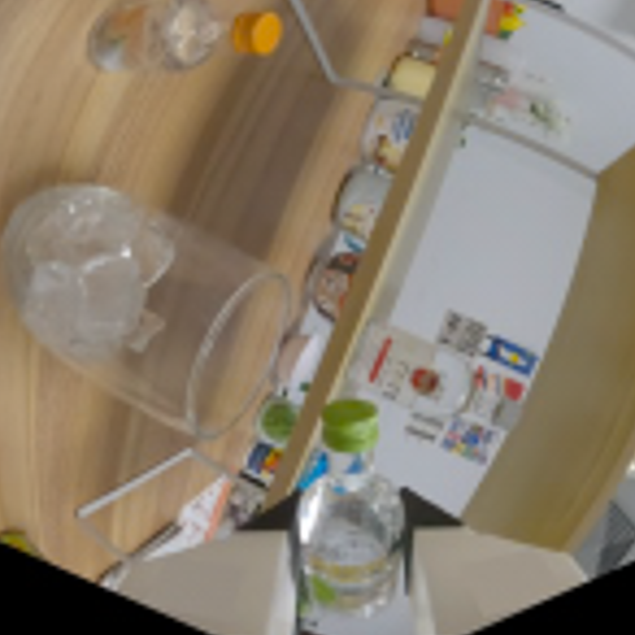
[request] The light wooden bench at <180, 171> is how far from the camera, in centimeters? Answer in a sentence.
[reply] The light wooden bench at <180, 171> has a depth from the camera of 23.9 centimeters.
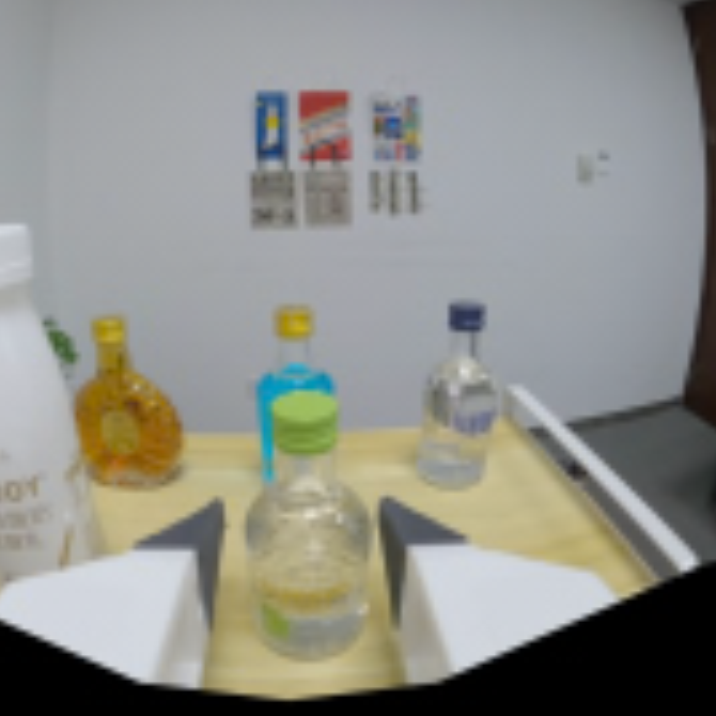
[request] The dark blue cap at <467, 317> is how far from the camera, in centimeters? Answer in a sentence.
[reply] The dark blue cap at <467, 317> has a depth from the camera of 22.6 centimeters.
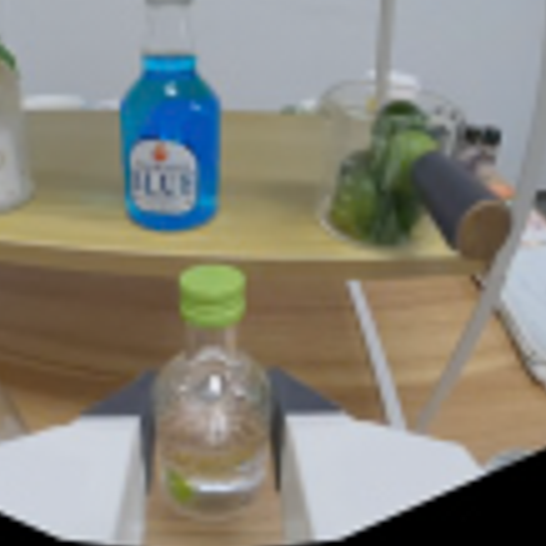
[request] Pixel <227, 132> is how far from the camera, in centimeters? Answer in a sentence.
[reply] Pixel <227, 132> has a depth from the camera of 27.5 centimeters.
